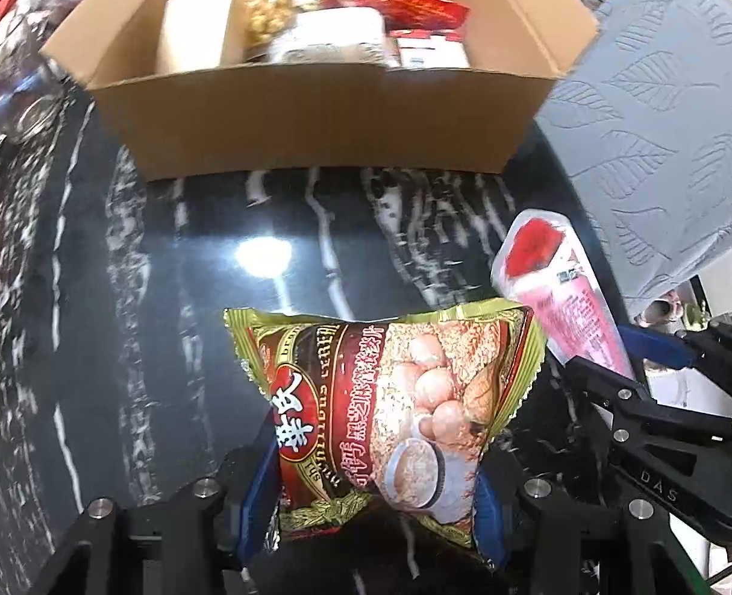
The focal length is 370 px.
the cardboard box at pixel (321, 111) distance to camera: 162 millimetres
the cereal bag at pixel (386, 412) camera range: 87 millimetres
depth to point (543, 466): 172 millimetres
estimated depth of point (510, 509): 67 millimetres
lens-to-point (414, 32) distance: 250 millimetres
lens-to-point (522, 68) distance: 176 millimetres
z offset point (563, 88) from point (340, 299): 256 millimetres
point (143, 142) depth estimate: 166 millimetres
